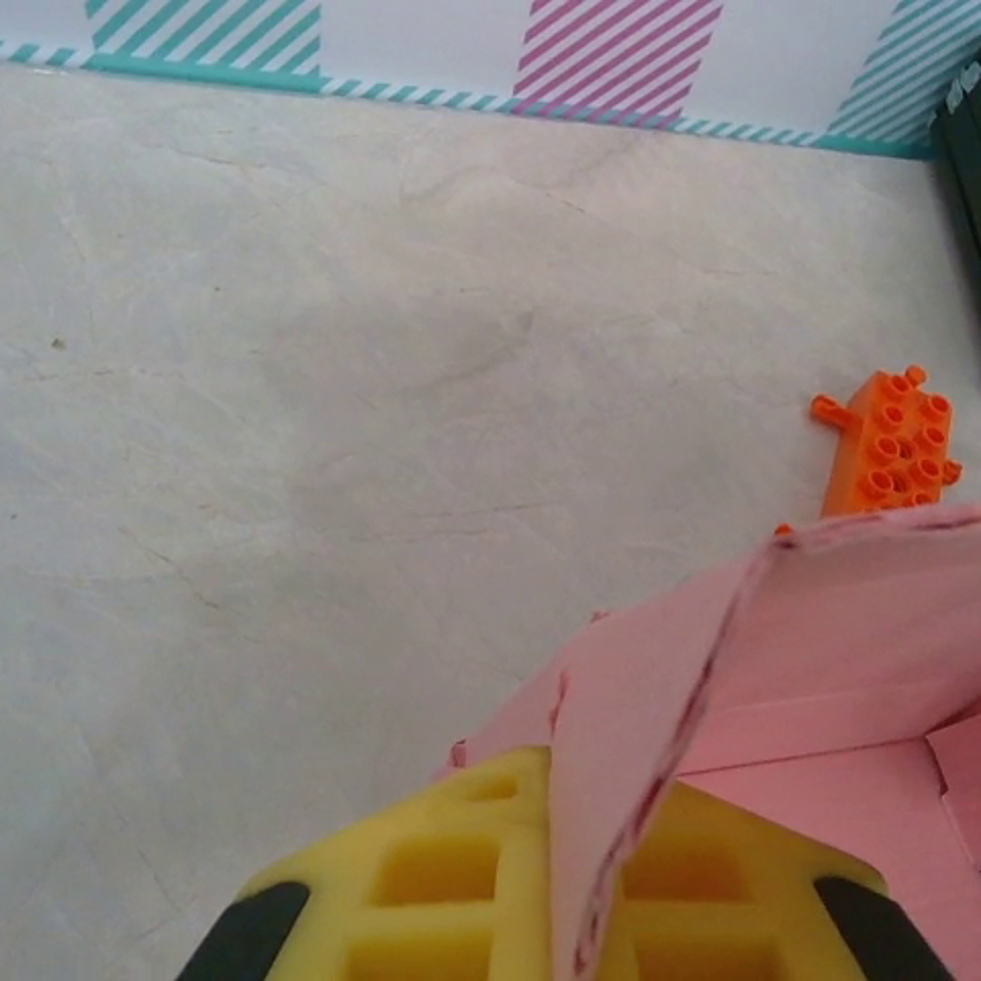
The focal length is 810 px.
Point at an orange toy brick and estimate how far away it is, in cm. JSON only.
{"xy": [892, 460], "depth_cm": 27.0}
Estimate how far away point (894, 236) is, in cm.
37.8
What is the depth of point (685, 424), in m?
0.283
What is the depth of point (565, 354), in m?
0.286
